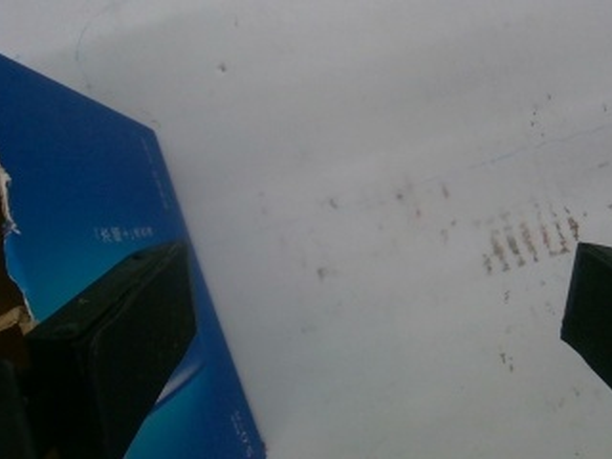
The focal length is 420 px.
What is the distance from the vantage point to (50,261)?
0.150m

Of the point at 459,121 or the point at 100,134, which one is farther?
the point at 459,121

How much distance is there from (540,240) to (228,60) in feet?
0.829

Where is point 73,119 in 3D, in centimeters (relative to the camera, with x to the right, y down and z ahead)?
(-10.5, -5.0, 19.5)

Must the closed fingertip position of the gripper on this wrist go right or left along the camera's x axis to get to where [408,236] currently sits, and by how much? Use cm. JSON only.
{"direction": "right", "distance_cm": 5.4}

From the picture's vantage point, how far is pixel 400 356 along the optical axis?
0.967 feet

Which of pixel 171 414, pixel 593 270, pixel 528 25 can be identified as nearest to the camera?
pixel 593 270

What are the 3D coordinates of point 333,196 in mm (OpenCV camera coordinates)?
(20, -23, 291)

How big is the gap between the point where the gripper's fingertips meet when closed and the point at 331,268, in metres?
0.183

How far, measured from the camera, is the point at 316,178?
0.955 feet

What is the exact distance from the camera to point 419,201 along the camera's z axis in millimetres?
287

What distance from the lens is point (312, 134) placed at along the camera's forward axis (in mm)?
290

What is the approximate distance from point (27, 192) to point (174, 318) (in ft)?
0.312

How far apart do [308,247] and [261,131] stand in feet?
0.289

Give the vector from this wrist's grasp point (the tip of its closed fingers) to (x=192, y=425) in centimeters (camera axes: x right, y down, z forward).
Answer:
(-7.5, 9.1, 10.1)

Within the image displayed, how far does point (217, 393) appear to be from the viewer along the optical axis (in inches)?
10.15

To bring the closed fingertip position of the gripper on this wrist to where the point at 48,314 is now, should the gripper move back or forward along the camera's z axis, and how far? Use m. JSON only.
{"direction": "forward", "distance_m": 0.029}

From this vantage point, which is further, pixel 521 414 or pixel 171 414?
pixel 521 414

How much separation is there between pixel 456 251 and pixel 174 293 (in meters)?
0.238

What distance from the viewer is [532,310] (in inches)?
11.26

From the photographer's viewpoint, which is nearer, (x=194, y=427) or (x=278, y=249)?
(x=194, y=427)

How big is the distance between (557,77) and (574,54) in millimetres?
20

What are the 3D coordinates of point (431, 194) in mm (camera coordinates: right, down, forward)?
(88, -25, 286)

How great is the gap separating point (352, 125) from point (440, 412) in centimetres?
21.6

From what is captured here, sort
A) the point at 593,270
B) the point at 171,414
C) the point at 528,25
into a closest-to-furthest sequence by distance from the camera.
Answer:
the point at 593,270
the point at 171,414
the point at 528,25

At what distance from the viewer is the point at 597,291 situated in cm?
7.6

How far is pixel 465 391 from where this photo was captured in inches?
11.54
